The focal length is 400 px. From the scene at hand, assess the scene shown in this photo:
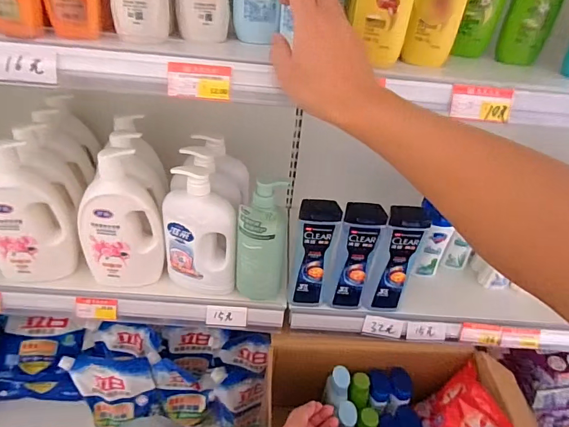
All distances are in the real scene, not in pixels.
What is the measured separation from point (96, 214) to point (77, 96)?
1.009 ft

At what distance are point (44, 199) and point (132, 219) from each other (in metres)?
0.149

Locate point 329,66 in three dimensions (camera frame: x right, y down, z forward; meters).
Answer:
(0.038, -0.125, 0.341)

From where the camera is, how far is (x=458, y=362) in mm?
718

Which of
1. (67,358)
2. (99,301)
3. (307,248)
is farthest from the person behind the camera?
(67,358)

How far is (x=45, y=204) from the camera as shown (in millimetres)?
640

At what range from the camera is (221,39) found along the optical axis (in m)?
0.490

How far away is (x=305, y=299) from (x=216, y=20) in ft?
1.481

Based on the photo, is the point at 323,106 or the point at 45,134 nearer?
the point at 323,106

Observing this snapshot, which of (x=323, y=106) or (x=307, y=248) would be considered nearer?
(x=323, y=106)

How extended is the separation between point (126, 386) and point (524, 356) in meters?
0.914

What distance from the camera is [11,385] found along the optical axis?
3.204 feet

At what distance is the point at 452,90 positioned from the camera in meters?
0.454

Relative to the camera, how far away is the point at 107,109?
832mm

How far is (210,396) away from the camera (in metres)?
0.920

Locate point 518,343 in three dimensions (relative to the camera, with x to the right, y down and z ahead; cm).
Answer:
(40.6, 22.5, 69.6)

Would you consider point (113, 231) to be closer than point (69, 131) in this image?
Yes

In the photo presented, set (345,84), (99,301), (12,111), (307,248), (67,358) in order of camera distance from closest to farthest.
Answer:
(345,84), (307,248), (99,301), (67,358), (12,111)

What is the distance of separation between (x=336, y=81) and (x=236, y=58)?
21.4cm

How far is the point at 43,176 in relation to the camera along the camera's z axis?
0.657m

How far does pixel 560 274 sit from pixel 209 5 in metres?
0.439

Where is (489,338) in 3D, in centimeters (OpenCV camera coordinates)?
(35.7, 21.8, 69.7)

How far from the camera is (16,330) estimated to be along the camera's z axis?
3.396 feet
